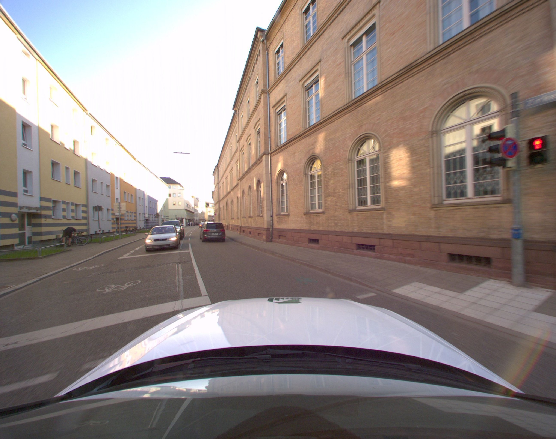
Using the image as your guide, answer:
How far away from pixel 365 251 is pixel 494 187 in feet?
12.9

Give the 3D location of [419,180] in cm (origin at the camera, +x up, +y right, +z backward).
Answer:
(112, 410, -618)

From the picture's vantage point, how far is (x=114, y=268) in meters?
7.72

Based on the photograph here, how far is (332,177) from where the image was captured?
9230mm

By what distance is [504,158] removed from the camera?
4.08 metres

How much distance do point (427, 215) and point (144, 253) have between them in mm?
12874

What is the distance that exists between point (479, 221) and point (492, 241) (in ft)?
1.71

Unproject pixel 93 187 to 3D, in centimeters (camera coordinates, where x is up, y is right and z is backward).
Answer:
(313, -1958, -2167)

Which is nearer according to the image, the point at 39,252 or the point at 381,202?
the point at 381,202

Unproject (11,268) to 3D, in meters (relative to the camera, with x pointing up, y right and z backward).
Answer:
(-1.88, -10.23, -7.88)

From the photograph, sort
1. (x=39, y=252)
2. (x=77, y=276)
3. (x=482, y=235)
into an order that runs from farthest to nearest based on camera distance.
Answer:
(x=39, y=252) → (x=77, y=276) → (x=482, y=235)

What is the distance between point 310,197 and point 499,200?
23.8 ft

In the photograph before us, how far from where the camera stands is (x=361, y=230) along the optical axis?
26.2ft

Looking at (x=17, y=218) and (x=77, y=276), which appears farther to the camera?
(x=17, y=218)

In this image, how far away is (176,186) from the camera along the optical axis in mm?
75216

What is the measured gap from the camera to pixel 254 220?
17.3 m

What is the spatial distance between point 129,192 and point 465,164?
128 feet

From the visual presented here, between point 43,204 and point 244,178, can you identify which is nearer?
point 43,204

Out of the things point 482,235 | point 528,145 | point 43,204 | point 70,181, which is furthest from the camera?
point 70,181

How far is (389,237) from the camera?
6969 millimetres

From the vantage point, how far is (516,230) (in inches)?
169

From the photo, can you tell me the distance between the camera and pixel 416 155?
626 centimetres

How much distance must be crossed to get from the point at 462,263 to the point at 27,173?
21.7 m
